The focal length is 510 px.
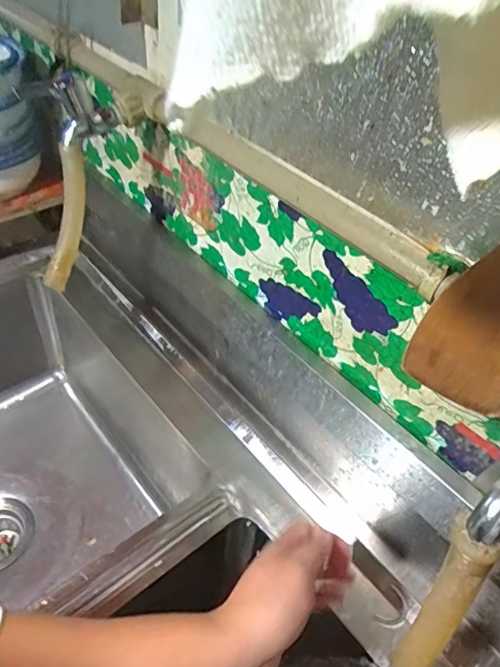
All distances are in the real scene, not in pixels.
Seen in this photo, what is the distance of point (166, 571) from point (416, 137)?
439 millimetres

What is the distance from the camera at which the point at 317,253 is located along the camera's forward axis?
1.595 ft

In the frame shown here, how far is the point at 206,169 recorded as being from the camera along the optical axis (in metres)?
0.567

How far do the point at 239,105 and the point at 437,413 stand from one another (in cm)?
34.1

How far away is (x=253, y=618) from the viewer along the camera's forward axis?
32.2 centimetres

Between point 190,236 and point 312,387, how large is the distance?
266mm

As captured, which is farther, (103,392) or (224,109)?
(103,392)

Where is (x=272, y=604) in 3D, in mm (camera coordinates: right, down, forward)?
(15, 175, 327)

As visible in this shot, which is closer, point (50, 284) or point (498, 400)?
point (498, 400)

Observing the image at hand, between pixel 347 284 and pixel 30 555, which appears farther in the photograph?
pixel 30 555

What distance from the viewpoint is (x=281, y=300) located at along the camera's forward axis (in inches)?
22.23

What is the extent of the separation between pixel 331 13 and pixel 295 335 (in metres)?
0.455

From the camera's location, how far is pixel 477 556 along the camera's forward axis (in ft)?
0.915

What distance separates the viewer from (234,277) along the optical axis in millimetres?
619

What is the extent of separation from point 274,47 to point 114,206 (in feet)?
2.364

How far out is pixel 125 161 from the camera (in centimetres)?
72.1

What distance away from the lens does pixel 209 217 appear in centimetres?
60.6

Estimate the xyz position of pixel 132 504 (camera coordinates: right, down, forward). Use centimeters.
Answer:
(-17.2, 25.2, 74.5)

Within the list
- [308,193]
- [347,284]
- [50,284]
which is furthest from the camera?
[50,284]

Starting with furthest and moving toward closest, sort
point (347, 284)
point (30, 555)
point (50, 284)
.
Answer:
point (30, 555)
point (50, 284)
point (347, 284)

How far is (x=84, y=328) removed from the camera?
859mm

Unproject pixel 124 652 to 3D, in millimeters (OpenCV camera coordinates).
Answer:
(-74, 187, 296)

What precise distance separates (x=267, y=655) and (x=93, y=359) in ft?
2.199
